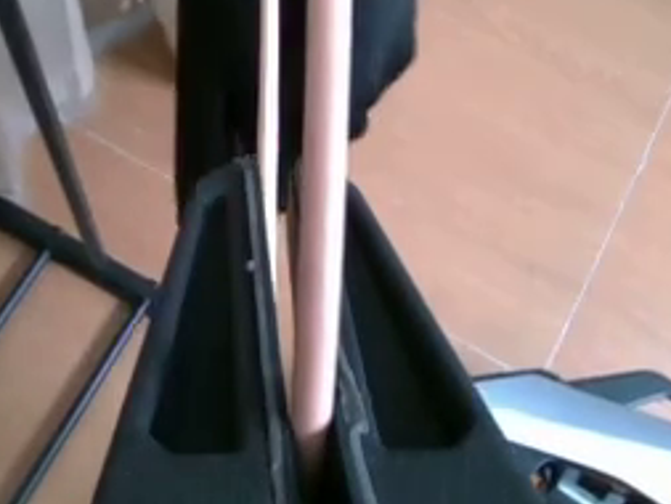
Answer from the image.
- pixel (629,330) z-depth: 1291 millimetres
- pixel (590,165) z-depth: 1391 millimetres
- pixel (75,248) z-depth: 1215 millimetres
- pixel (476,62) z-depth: 1445 millimetres
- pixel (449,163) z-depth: 1367 millimetres
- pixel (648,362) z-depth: 1275 millimetres
